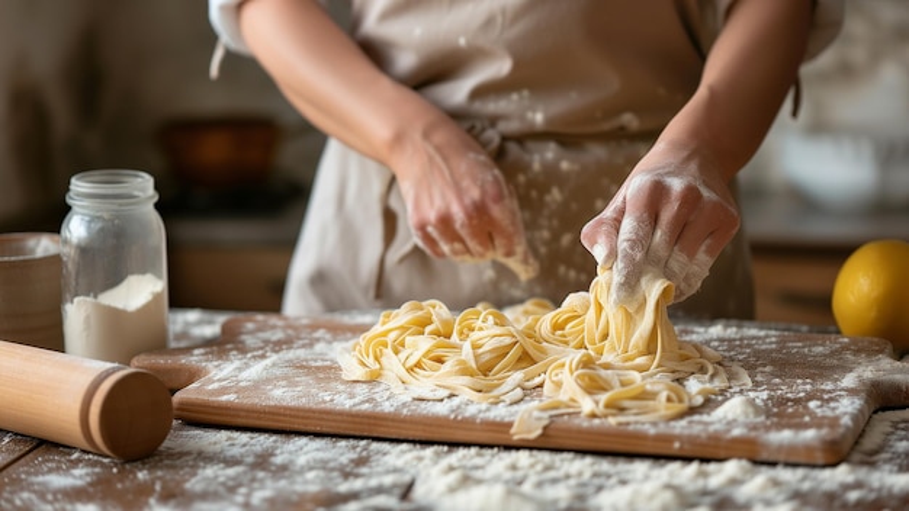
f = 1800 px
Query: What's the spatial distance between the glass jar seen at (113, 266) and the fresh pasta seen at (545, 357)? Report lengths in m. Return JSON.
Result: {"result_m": 0.38}
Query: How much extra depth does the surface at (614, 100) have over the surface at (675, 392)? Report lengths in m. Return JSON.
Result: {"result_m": 0.31}
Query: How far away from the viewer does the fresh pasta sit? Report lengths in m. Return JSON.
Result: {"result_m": 1.46}
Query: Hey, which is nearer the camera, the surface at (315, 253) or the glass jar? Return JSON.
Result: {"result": "glass jar"}
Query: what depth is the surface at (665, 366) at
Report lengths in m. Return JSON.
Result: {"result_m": 1.43}
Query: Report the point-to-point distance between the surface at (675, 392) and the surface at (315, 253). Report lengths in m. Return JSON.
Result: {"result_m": 0.56}
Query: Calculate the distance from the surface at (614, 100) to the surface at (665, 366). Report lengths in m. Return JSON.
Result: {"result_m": 0.34}
